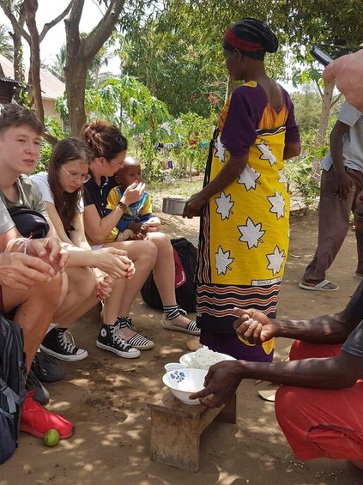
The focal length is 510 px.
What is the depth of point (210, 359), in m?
2.475
